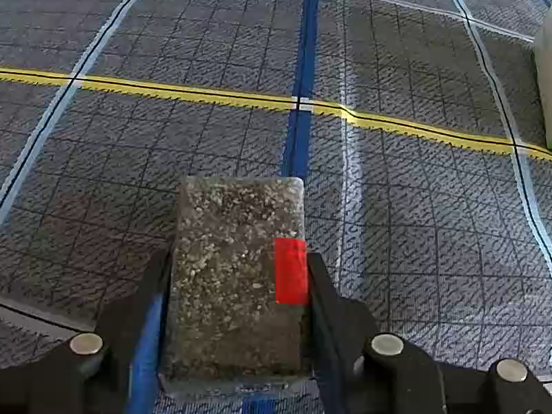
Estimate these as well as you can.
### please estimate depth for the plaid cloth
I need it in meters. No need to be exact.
0.20 m

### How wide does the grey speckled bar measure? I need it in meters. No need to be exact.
0.03 m

